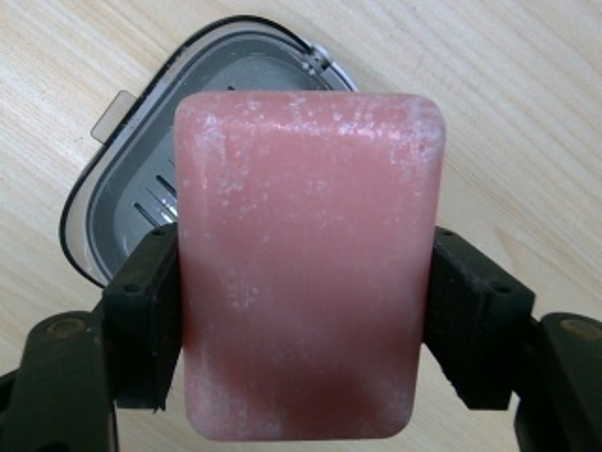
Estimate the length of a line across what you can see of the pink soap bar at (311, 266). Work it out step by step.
True span ≈ 5.0 cm
Opposite edges: (181, 266), (427, 266)
Apparent span = 427 - 181 = 246 px
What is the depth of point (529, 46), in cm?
19.0
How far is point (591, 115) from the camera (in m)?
0.197
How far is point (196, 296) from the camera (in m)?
0.083
